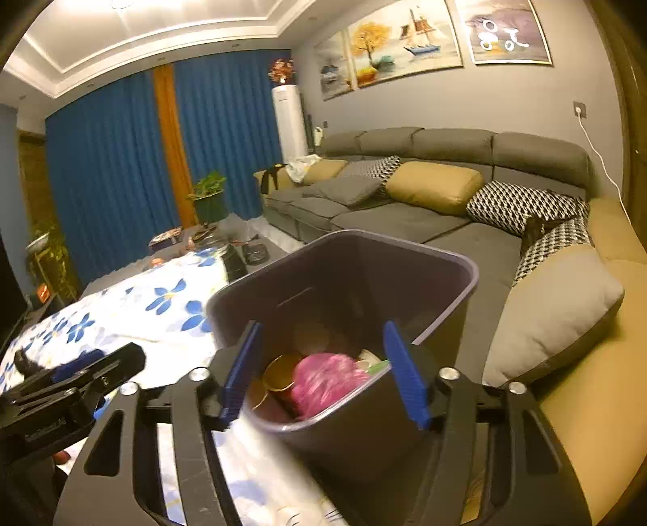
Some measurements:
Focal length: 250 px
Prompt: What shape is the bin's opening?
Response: A rectangle with rounded corners

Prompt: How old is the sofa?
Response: Can't tell from the photo

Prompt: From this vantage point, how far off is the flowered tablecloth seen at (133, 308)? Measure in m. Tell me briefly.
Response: The depth is 0.36 m.

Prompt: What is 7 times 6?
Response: Seven times six is 42.

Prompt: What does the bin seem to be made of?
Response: It seems to be made of plastic.

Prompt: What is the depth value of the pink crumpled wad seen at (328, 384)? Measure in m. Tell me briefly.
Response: 0.20 m or so.

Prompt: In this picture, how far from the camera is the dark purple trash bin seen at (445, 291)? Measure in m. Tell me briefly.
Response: About 0.24 m from the camera.

